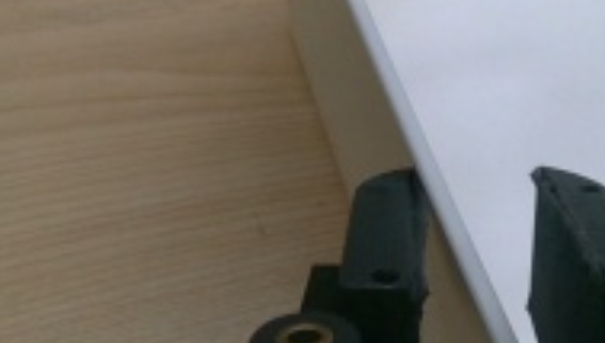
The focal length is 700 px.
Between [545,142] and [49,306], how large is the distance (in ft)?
0.488

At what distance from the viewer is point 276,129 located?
22.0cm

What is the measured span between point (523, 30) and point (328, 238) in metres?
0.107

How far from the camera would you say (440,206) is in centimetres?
9.2

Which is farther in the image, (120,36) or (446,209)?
(120,36)

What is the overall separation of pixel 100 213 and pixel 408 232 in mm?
136

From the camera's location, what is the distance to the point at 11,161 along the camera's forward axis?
0.211 metres

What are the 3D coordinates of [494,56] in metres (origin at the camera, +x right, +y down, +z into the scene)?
(0.066, -0.040, 0.233)

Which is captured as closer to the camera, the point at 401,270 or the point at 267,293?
the point at 401,270

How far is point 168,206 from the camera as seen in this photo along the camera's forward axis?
0.668 feet

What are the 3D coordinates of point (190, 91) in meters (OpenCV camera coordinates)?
(-0.034, -0.025, 0.228)

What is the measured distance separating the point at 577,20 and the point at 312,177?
11.6cm

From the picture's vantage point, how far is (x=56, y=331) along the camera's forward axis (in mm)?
183

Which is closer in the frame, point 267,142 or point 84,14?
point 267,142

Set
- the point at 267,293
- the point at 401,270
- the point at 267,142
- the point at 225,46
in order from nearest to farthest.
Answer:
the point at 401,270
the point at 267,293
the point at 267,142
the point at 225,46

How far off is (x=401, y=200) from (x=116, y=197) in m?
0.130

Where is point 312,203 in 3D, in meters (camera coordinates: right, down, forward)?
(0.003, 0.009, 0.205)

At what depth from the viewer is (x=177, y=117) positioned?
8.72 inches

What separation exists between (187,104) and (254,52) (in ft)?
0.098

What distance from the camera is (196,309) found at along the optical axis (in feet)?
0.611

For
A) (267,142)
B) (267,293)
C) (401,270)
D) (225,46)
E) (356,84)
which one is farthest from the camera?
(225,46)

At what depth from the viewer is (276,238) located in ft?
0.650

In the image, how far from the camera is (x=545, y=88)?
0.738 feet
